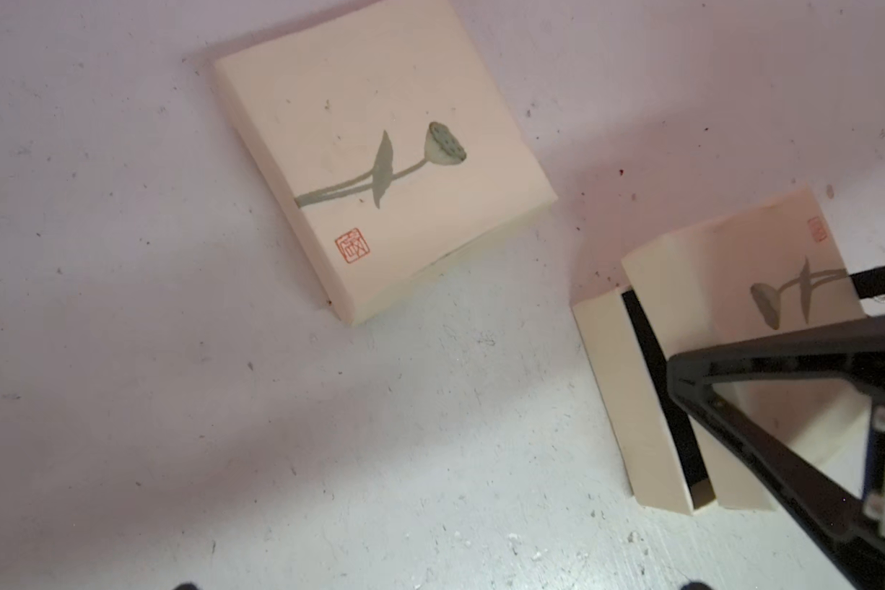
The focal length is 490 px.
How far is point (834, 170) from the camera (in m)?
0.275
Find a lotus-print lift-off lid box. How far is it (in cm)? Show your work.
Position in the image: (371, 117)
Edges: (321, 23), (450, 262)
Size in the image = √((450 - 321)² + (262 - 23)²) = 272 px
Physical size ≈ 8.7 cm
Distance = focal length × physical size / size in the image = 490 × 8.7 / 272 = 15.7 cm
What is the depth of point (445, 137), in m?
0.169
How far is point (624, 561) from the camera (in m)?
0.204
